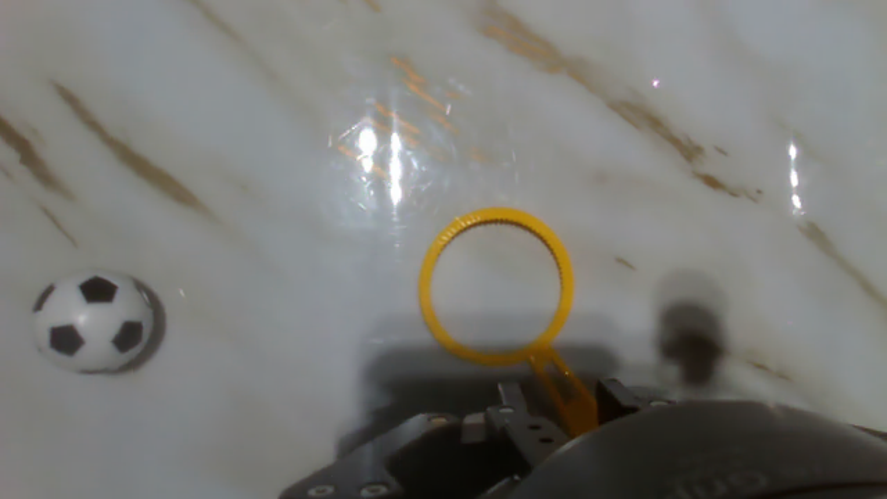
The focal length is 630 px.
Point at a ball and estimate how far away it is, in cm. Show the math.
Pixel: (93, 313)
Endpoints: (93, 270), (93, 372)
Span in the image = 372 − 270 = 102 px
Real span ≈ 3.2 cm
Distance from the camera = focal length × real span ÷ span in the image = 630 × 3.2 ÷ 102 = 19.8 cm
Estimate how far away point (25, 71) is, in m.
0.228
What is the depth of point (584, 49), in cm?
24.5
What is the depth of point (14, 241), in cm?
22.7
